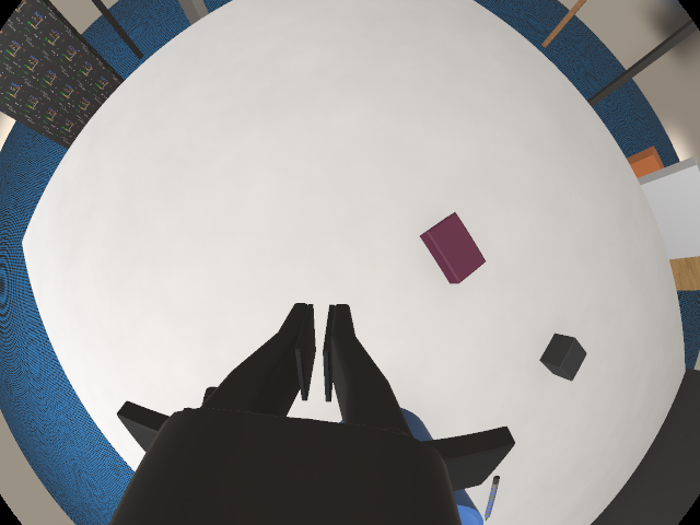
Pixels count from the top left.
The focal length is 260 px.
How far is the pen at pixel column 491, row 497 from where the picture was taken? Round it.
7 in

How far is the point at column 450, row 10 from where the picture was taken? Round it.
9 in

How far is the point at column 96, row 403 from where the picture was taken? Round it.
7 in

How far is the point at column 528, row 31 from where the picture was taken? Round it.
44 in

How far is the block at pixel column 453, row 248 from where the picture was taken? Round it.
7 in

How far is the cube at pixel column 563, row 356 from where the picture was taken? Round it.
6 in

